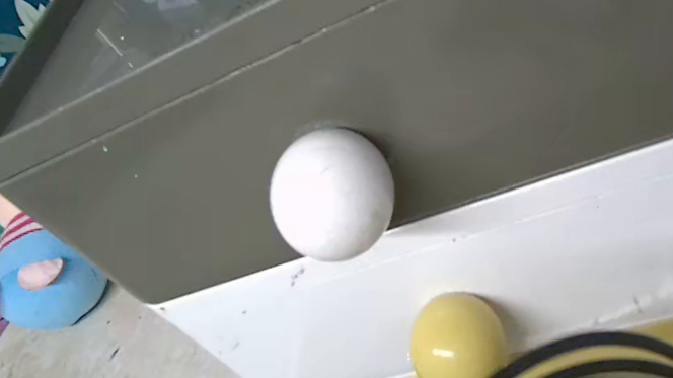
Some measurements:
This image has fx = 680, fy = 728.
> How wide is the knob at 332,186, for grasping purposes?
27 mm
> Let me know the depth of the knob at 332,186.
148 mm
